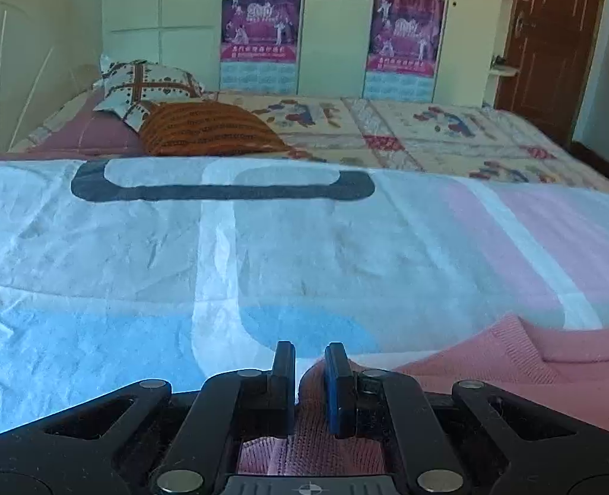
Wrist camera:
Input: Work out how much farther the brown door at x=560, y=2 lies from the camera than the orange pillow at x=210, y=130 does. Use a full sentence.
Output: Behind the orange pillow at x=210, y=130, at a greater camera distance, sits the brown door at x=560, y=2, by 4.5 feet.
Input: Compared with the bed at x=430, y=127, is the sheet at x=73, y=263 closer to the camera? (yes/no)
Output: yes
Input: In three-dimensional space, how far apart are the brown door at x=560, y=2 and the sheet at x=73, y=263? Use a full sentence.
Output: From the brown door at x=560, y=2 to the sheet at x=73, y=263 it is 11.4 feet.
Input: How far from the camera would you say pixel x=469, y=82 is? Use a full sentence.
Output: Relative to the camera, pixel x=469, y=82 sits at a depth of 7.6 feet.
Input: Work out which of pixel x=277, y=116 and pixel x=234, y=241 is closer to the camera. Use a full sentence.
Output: Of the two, pixel x=277, y=116 and pixel x=234, y=241, the one nearest the camera is pixel x=234, y=241.
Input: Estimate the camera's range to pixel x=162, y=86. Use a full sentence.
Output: The distance from the camera to pixel x=162, y=86 is 4.3 feet.
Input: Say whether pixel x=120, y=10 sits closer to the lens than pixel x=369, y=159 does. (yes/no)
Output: no
